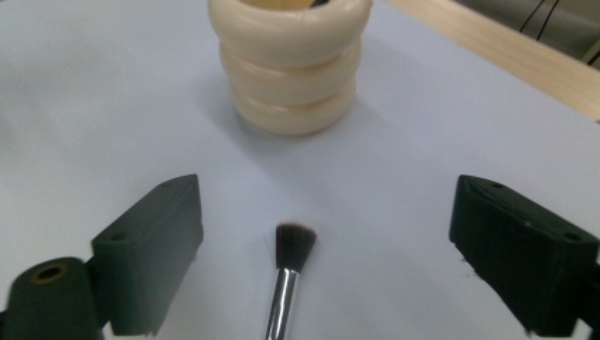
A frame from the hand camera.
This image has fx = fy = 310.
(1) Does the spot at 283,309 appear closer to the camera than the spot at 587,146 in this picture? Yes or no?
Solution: yes
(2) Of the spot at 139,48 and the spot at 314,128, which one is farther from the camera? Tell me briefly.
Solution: The spot at 139,48 is further.
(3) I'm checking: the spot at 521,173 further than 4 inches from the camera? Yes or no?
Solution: yes
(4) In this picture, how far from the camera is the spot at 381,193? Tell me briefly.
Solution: Roughly 8.4 inches from the viewpoint.
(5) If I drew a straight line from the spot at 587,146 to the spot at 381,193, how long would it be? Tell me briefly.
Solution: It comes to 6.6 inches.
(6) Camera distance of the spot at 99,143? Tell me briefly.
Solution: Around 9.5 inches.
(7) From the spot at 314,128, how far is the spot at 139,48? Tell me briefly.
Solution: approx 8.2 inches
